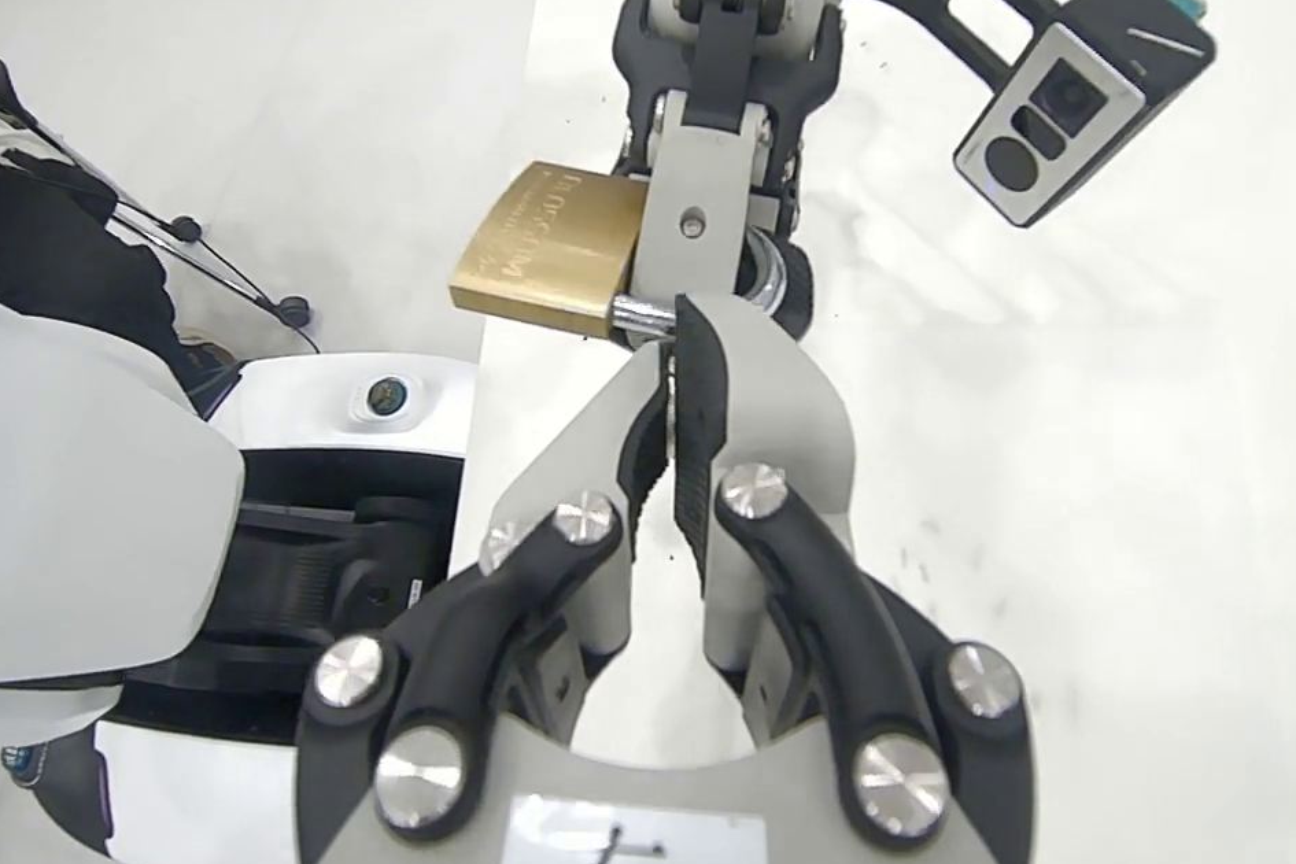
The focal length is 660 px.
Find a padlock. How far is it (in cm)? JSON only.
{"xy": [542, 257], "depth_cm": 14.2}
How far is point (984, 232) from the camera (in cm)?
32.9
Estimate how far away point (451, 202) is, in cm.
150.7
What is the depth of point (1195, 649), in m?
0.230
